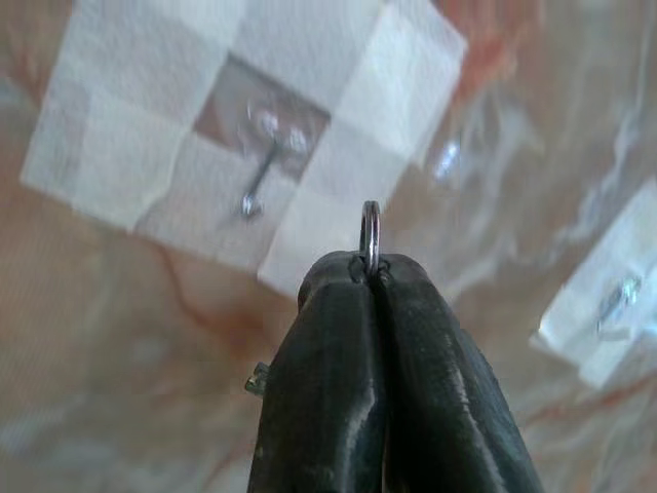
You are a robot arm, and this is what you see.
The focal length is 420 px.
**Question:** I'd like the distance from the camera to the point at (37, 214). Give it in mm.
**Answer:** Maybe 109 millimetres.

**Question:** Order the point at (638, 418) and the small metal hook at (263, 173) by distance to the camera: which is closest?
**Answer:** The small metal hook at (263, 173) is closest.

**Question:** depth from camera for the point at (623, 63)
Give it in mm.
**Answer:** Its depth is about 157 millimetres.

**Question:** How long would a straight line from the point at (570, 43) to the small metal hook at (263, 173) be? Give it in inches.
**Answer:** 4.7 inches or so.

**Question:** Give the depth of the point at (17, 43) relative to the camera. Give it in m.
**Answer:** Depth: 0.096 metres.

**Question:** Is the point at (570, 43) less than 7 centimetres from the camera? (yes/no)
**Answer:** no

